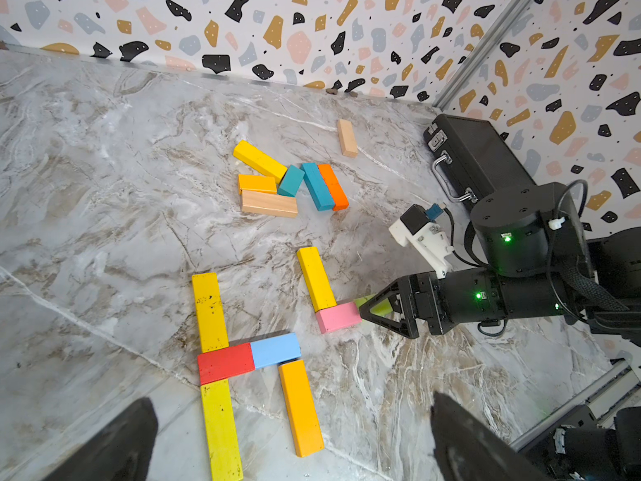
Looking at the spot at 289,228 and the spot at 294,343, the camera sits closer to the spot at 294,343.
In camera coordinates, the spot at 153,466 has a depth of 23.9 cm.
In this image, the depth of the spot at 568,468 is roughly 43.1 cm.
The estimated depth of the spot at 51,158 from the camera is 33.3 cm.
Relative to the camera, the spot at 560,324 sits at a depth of 60.9 cm.
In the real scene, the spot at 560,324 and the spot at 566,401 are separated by 15.2 cm, point to point.
